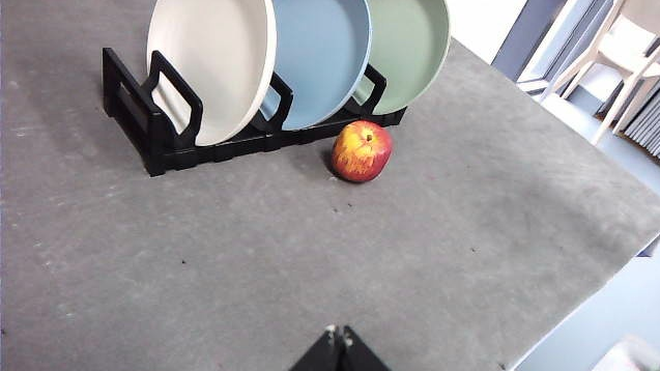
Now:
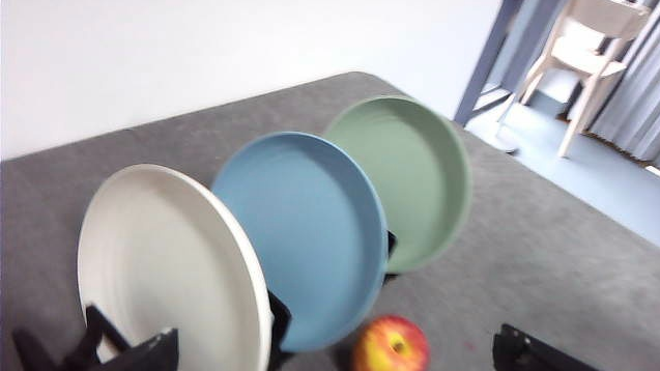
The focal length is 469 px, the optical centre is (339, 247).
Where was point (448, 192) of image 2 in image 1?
[433, 48]
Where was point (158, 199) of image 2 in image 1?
out of view
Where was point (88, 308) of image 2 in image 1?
[154, 52]
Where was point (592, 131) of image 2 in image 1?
[627, 133]
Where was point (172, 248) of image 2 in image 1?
[217, 14]
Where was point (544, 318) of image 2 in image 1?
[499, 179]
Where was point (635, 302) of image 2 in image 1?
[584, 191]
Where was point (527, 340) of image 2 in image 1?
on the gripper
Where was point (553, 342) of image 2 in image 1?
[501, 193]
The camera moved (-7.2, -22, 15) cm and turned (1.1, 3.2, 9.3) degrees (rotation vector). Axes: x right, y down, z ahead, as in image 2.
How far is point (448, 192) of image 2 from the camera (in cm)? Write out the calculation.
Match in image 1: (433, 48)
Lens distortion: small
Corrected for the turn = (433, 48) rotated by (-1.1, -3.2, -9.3) degrees = (373, 50)
Parallax in y = 50 - 192 = -142 px
Pixels from centre = 50 - 247 = -197 px
Depth = (focal length * move down - pixels from centre * move ahead) / parallax = (469 * (-22) - (-197) * 15) / (-142) = (-10318 - (-2955)) / (-142) = -7363 / (-142) = 51.9 cm
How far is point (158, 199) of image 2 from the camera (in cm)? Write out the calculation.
Match in image 1: out of view, so can't triangulate
Depth by eye: about 35.5 cm
